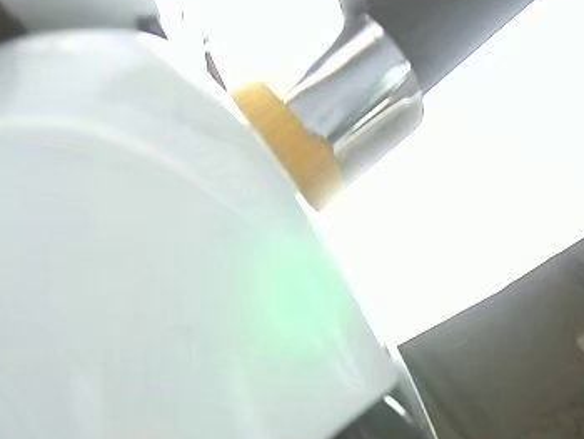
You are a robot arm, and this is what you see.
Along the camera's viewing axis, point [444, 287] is 682 millimeters out.
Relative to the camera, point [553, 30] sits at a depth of 493 millimeters.
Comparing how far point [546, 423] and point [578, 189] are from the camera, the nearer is point [578, 189].
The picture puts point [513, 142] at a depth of 565 millimeters.
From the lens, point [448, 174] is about 572 millimeters away.
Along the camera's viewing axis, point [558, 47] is 506 millimeters out.
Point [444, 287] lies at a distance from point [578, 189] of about 197 millimeters.
